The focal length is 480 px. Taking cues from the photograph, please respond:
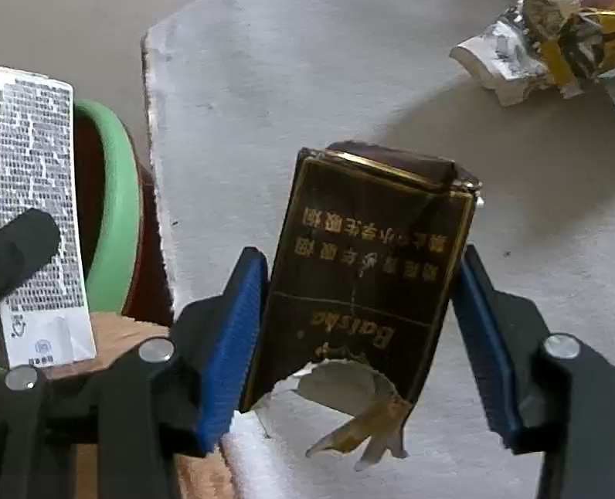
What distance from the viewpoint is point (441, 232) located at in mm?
111

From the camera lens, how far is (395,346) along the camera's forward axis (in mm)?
114

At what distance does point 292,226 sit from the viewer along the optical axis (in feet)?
0.385

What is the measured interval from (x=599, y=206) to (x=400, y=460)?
15.8cm

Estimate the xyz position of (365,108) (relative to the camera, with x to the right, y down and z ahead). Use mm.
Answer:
(36, -86, 281)

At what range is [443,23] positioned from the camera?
0.280 metres

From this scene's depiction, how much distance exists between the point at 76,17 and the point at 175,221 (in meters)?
0.344

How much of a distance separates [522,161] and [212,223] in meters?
0.186

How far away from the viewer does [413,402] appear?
0.377ft

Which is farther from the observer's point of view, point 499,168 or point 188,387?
point 499,168

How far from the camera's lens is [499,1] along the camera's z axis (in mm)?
268

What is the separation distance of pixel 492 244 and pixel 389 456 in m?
0.117

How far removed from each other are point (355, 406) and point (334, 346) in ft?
0.067

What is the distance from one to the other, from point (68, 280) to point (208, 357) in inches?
3.99

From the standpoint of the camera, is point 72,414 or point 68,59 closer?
point 72,414

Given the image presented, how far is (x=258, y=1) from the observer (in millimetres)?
358

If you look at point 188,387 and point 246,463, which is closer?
point 188,387

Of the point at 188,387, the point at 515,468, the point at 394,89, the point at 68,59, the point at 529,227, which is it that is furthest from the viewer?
the point at 68,59

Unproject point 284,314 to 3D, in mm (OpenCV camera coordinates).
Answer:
(-6, 16, 118)

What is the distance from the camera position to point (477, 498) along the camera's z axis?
0.189 m

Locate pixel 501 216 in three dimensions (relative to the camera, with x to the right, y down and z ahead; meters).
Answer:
(0.098, -0.014, 0.228)

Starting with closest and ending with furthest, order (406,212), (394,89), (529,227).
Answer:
(406,212) < (529,227) < (394,89)

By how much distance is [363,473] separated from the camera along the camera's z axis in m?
0.213
